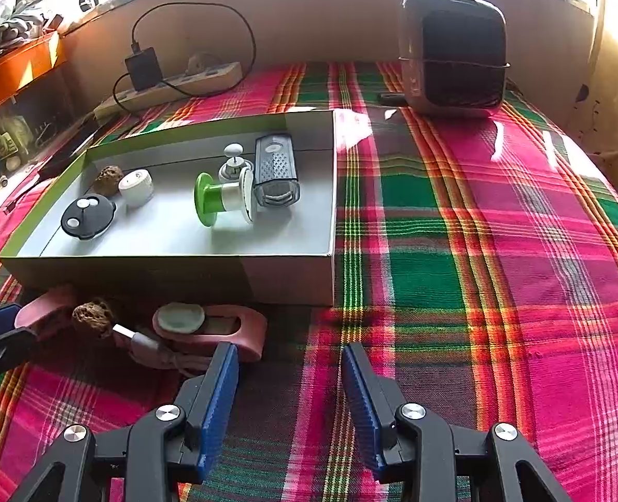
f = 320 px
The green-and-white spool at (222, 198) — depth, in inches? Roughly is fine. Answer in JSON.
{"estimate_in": 7}
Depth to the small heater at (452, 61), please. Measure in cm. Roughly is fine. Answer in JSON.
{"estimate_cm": 24}
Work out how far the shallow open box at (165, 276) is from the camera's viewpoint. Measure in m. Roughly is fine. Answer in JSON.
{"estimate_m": 0.14}
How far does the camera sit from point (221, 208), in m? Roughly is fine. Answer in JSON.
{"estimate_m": 0.18}
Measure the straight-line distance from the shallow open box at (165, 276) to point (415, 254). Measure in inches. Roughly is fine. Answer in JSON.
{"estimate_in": 5}
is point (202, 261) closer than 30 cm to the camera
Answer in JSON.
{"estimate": true}
